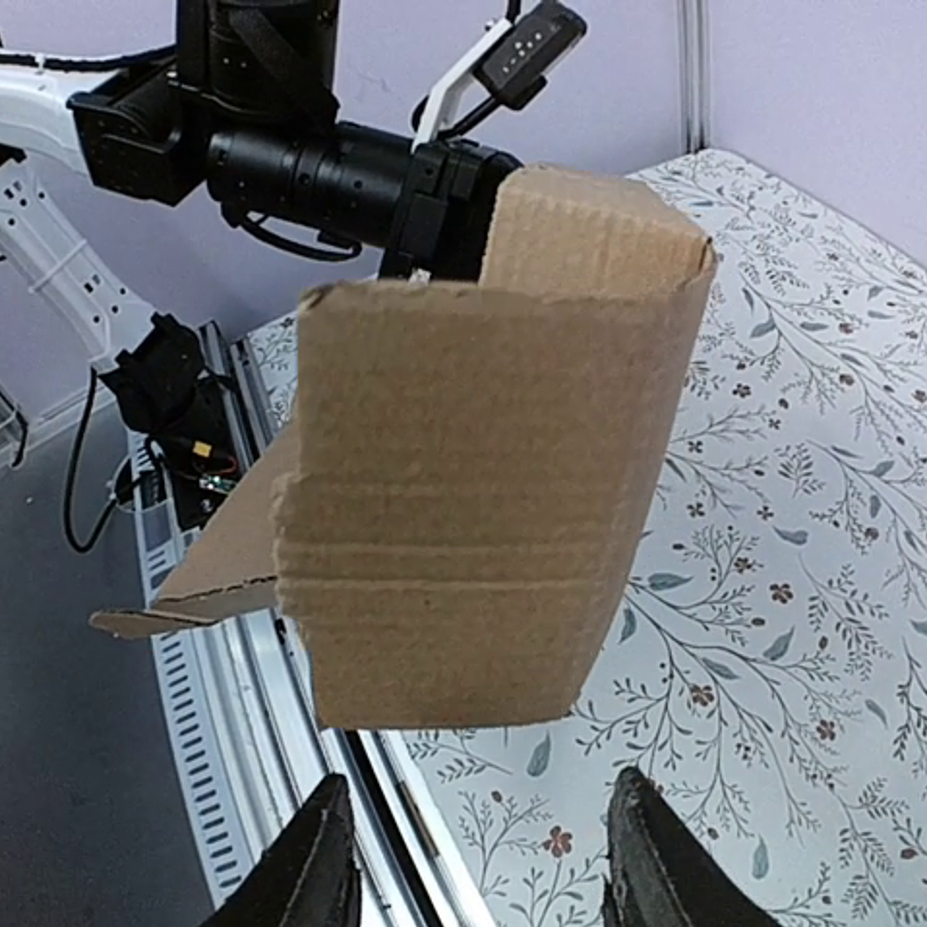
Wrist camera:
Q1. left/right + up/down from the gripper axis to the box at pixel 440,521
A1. The gripper should go 5 mm to the left and 44 mm up.

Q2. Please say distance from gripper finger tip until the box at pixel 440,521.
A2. Distance is 46 mm.

